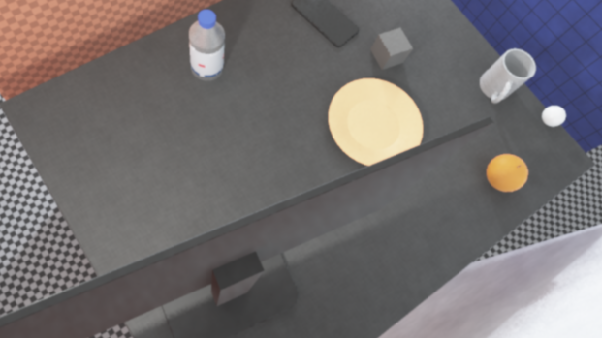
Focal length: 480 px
> What is the range offset of the bottle seen at (206, 46) behind the monitor seen at (194, 272)?
320 mm
> What is the range offset of the plate seen at (374, 120) behind the spot at (209, 17)?
169 mm
> What is the range offset of the block seen at (391, 48) behind the spot at (218, 29)?
146 mm
> What is the range offset of the spot at (531, 61) behind the spot at (90, 322)?
474 mm
> What is the range offset of the spot at (403, 119) behind the spot at (147, 259)?
608 mm
> Depth estimate for the spot at (223, 328), please.
780 mm
